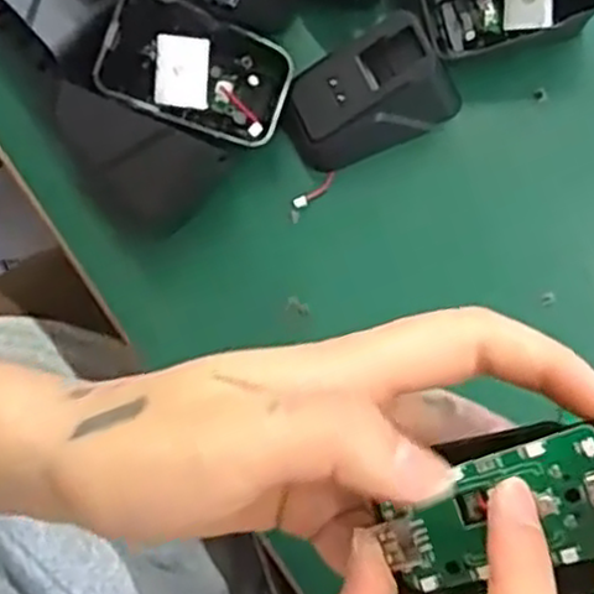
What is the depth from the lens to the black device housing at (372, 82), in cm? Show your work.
Edge pixels: (293, 145), (439, 56)
Physical span across the view ≈ 6.9 cm
Span in pixels = √((439 − 293)² + (145 − 56)²) = 171 px
Focal length ≈ 850 px
Depth = focal length × physical span ÷ span in pixels = 850 × 6.9 ÷ 171 = 34.3 cm
